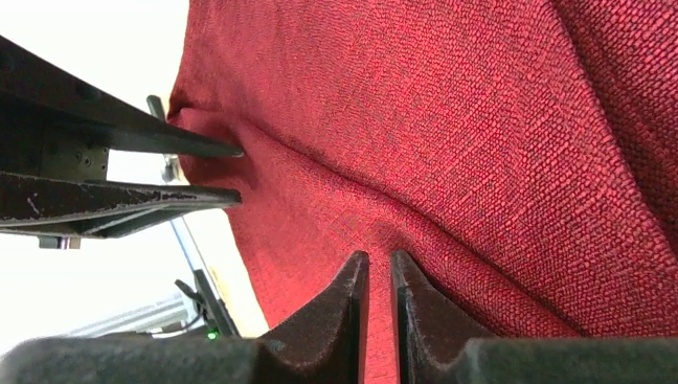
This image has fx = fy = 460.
1. Depth estimate for the spot at pixel 216,134, please. [inches] A rough figure will do. Answer in JSON.
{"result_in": 11}
2. How far from the camera would you say the spot at pixel 532,141 is in inches? A rough figure will do. Answer in JSON.
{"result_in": 3}
3. Let me know the depth of the spot at pixel 529,205. [inches] A rough figure will do. Answer in JSON.
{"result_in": 4}
4. Estimate how far from the lens the spot at pixel 289,99 is. [inches] A rough figure will do. Answer in JSON.
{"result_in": 7}
5. Estimate the true distance between the spot at pixel 289,99 and the spot at pixel 216,134. [inches] A rough figure will do. Answer in JSON.
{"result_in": 4}
